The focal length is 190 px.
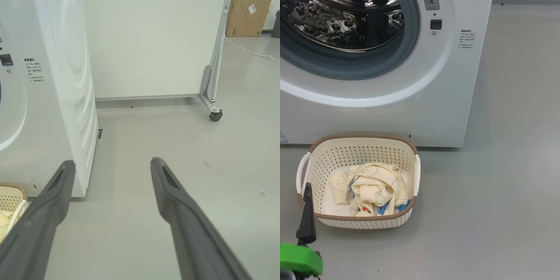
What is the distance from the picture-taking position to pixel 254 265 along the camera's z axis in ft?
1.64

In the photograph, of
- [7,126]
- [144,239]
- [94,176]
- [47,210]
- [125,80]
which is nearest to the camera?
[47,210]

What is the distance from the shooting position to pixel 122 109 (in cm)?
112.4

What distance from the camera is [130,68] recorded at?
98.5 centimetres

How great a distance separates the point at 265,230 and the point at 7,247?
26.74 inches

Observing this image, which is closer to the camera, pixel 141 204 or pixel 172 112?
pixel 141 204

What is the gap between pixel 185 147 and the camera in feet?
2.81

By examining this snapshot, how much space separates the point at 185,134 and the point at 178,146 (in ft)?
0.31

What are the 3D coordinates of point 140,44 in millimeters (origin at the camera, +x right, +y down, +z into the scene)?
(2, -451, 919)

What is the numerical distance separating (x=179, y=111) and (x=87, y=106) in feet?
1.96

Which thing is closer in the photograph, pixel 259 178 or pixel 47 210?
pixel 47 210

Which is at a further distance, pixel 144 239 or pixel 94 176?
pixel 94 176

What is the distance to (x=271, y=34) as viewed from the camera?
261.9cm

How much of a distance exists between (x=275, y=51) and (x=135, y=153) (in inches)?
78.58

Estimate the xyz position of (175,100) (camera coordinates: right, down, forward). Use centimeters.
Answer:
(20.6, -23.5, 119.5)

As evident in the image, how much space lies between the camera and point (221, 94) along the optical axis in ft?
4.15

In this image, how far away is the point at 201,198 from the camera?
0.65 meters

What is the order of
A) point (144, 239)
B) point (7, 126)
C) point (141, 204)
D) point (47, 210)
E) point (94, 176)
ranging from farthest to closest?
point (94, 176)
point (141, 204)
point (144, 239)
point (7, 126)
point (47, 210)

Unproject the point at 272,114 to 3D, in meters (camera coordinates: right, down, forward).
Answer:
(0.668, -0.131, 1.067)

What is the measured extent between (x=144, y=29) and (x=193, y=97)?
501 mm

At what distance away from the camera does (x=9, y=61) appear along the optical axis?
0.35 m

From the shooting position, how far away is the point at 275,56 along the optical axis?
186.2 centimetres

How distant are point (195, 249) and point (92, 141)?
732 mm
